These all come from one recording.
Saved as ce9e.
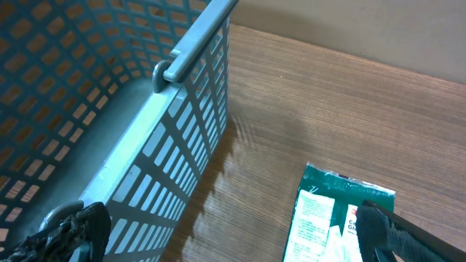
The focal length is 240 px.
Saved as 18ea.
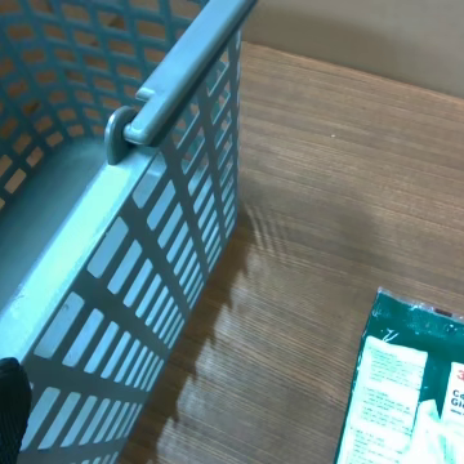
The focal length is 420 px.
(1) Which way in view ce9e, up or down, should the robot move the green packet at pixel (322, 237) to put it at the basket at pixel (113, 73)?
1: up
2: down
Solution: 1: up
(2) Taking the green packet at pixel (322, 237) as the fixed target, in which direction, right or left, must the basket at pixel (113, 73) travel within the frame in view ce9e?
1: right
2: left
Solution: 1: right
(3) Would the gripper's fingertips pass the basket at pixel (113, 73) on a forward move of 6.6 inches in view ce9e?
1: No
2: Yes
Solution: 1: No
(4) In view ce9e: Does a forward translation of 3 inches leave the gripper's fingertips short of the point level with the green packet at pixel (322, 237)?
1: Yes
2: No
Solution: 1: Yes
